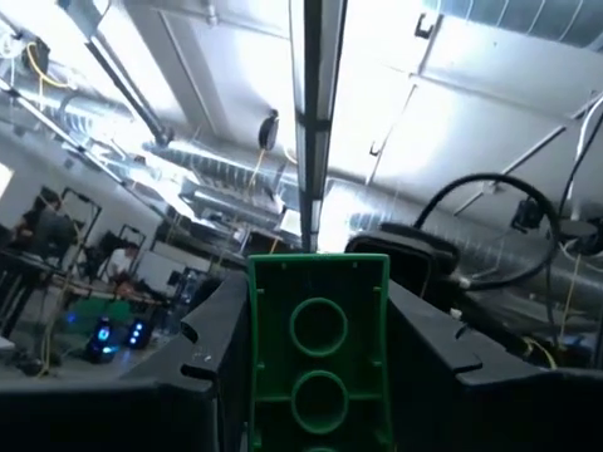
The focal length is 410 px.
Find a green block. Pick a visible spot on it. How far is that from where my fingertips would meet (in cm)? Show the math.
Where the fingertips would meet: pixel (312, 301), depth ≈ 11.0 cm
Green block: pixel (319, 409), depth ≈ 8.7 cm
Ahead = object depth − fingertip depth = 8.7 − 11.0 = -2.3 cm
Right of the fingertips ≈ 0.0 cm
Down from the fingertips ≈ 2.0 cm
Distance = √(ahead² + right² + down²) = √((-2.3)² + 0.0² + 2.0²) = 3.0 cm
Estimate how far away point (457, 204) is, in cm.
421.4
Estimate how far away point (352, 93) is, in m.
3.245
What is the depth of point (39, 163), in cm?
501.9
